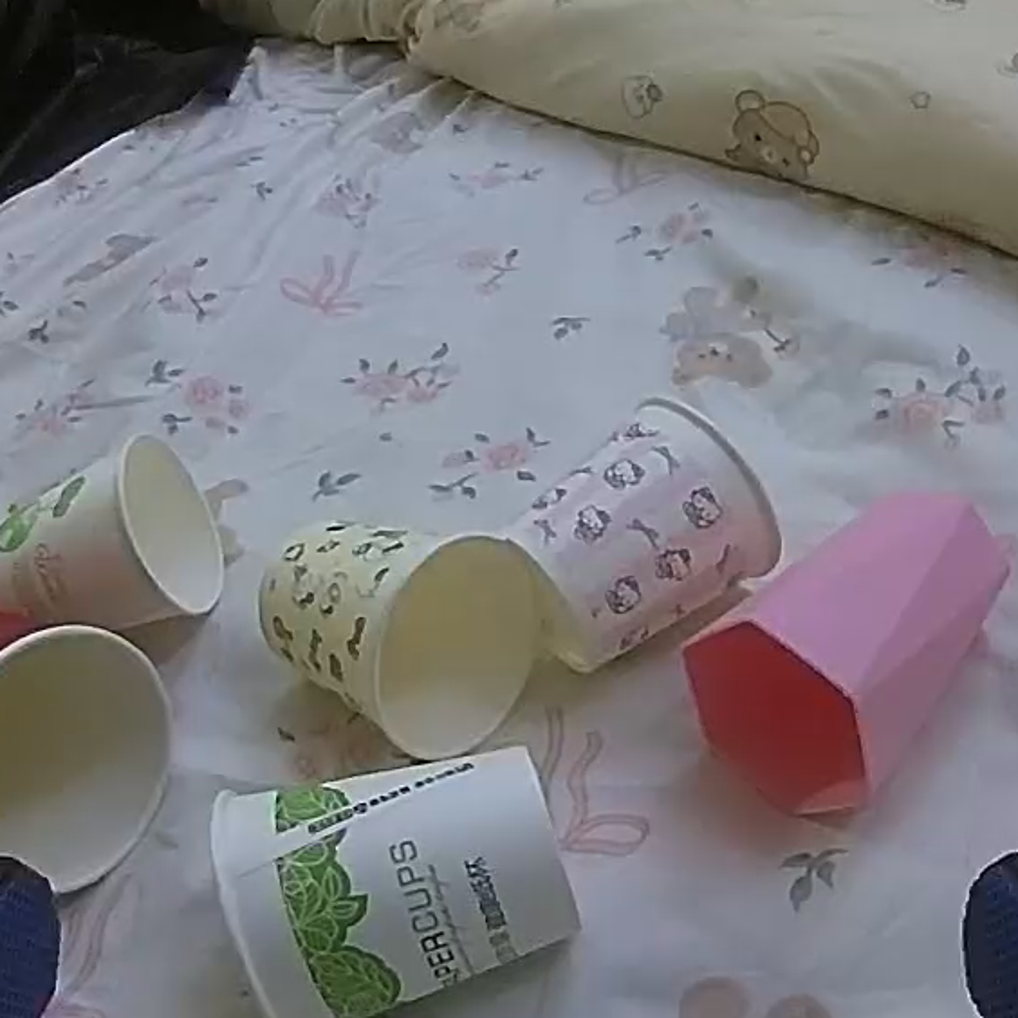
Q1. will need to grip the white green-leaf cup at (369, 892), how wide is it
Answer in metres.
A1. It measures about 0.08m.

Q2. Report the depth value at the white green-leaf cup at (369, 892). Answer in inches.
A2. That's 10in.

